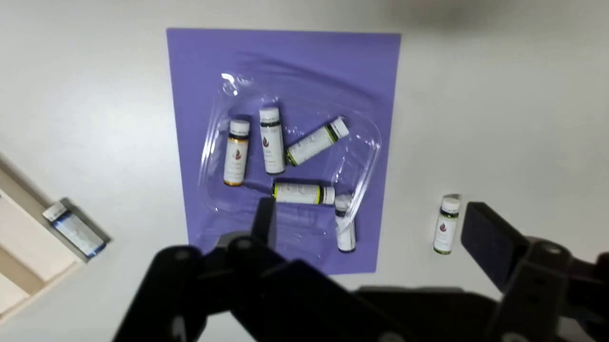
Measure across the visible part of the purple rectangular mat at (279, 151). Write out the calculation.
True size ~ 26.0 cm
Edge pixels: (178, 149), (388, 154)
Size in pixels = sqrt((388 - 178)**2 + (154 - 149)**2) = 210 px
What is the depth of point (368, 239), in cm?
48.6
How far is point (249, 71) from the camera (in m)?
0.397
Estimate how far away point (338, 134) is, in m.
0.407
